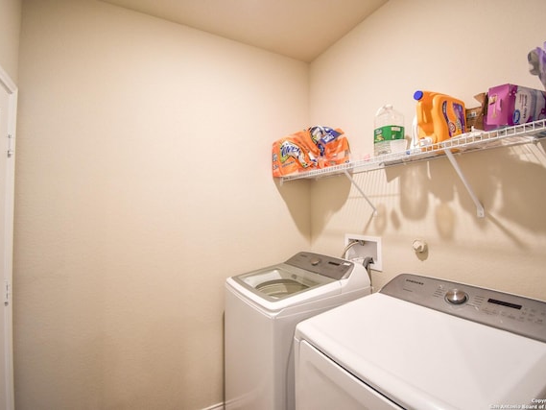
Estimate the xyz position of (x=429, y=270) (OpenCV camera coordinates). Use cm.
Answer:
(84, 35, 129)

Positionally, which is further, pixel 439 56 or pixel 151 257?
pixel 151 257

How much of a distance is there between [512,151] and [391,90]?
72cm

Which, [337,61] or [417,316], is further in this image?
[337,61]

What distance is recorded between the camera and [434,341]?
0.79 metres

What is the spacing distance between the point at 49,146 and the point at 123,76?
2.01 feet

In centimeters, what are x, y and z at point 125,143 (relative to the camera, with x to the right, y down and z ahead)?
(-95, -39, 147)

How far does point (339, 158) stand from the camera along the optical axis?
1.70 m

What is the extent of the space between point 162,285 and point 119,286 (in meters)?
0.25

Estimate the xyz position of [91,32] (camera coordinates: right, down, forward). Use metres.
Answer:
(-1.12, -1.06, 1.40)

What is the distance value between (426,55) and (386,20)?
1.39 feet

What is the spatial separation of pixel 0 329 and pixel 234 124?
177cm

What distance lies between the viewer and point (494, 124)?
0.88 metres

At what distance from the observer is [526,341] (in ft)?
2.42

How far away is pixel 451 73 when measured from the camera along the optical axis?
4.04 feet

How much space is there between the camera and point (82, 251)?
4.43ft

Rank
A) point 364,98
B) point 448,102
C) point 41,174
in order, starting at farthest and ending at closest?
1. point 364,98
2. point 41,174
3. point 448,102

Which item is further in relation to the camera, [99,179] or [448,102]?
[99,179]

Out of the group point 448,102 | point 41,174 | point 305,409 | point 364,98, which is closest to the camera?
point 305,409

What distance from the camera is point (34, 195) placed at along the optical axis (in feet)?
4.12

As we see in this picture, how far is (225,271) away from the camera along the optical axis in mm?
1750

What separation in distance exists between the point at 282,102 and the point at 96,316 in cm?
206

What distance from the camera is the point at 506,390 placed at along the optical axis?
0.57 m
